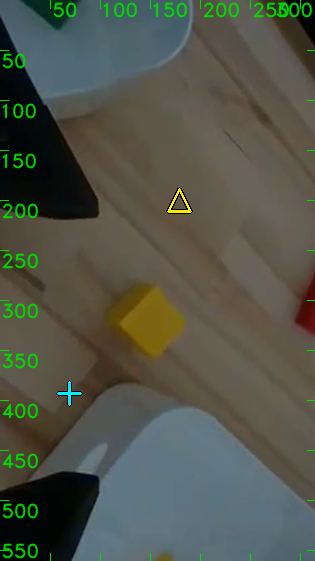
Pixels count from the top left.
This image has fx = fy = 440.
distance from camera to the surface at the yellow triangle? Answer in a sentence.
The surface at the yellow triangle is at a depth of 27.5 cm.
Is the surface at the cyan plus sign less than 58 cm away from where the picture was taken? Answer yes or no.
yes
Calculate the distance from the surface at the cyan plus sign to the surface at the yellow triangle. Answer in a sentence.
A string stretched from the surface at the cyan plus sign to the surface at the yellow triangle would measure 13.4 cm.
